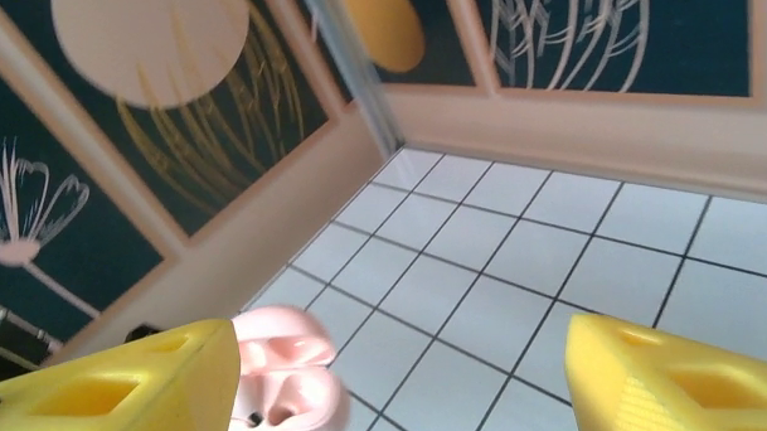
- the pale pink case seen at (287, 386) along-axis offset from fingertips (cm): 4.3
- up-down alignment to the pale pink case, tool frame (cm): down: 6.6
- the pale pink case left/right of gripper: left
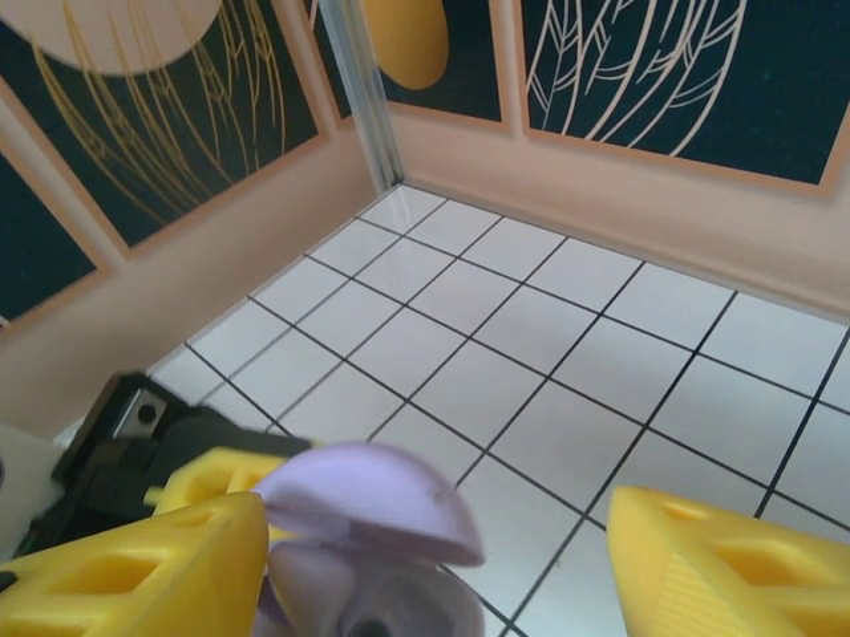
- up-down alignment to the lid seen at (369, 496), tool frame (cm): up: 0.3
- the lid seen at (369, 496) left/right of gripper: left
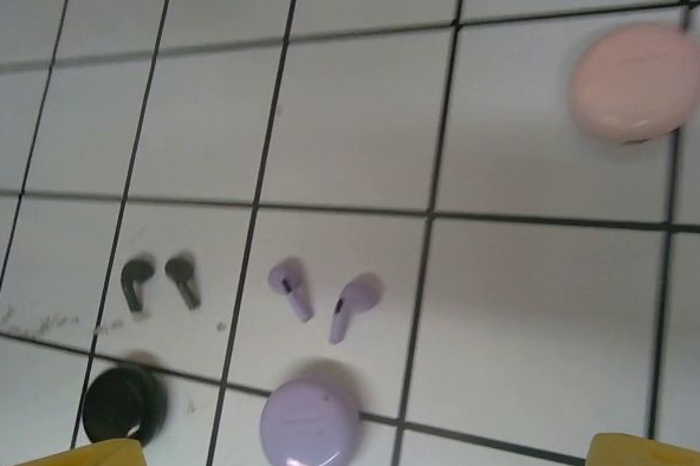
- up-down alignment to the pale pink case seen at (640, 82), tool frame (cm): up: 6.4
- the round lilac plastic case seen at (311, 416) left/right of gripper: left
